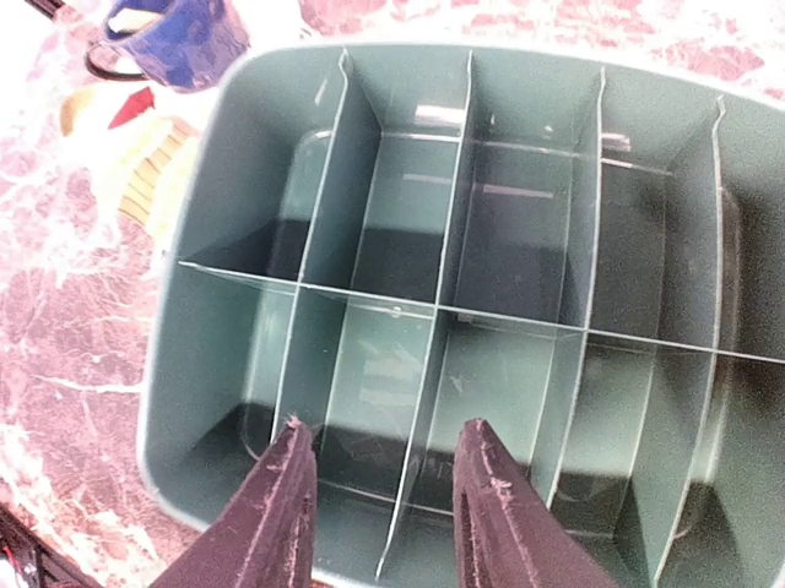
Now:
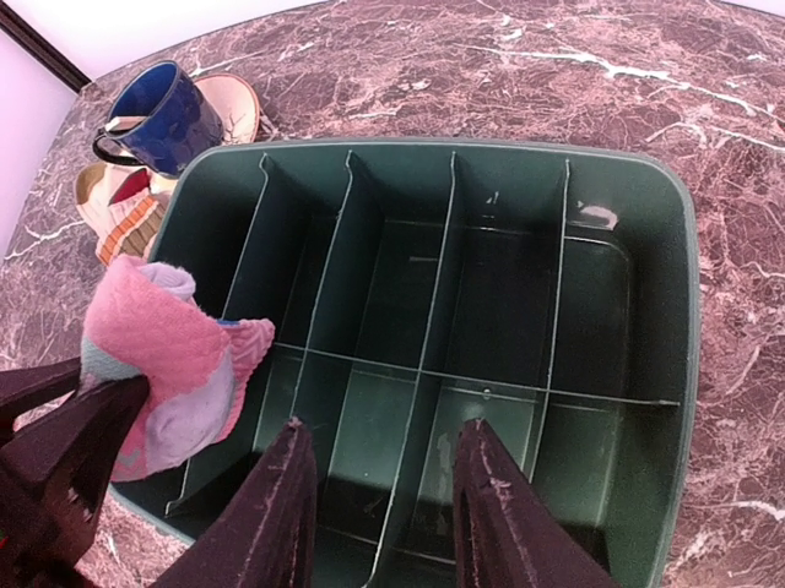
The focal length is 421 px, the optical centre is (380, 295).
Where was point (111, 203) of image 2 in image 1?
[109, 129]
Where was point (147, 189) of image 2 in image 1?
[152, 109]
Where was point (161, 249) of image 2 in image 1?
[200, 177]
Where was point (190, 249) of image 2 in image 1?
[237, 171]
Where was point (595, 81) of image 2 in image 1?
[682, 12]
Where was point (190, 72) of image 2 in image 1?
out of view
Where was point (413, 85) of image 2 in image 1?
out of view
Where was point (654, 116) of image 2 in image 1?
[742, 59]
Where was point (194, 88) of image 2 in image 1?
out of view
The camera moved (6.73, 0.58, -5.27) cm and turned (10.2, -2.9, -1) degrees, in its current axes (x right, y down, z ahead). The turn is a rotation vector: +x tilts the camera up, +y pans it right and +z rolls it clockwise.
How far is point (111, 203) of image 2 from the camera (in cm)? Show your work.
Match in image 1: (109, 129)
Lens distortion: too large to triangulate
Depth by eye ≈ 36.4 cm
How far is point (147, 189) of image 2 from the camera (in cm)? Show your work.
Match in image 1: (152, 109)
Lens distortion: too large to triangulate
Depth by eye ≈ 37.9 cm
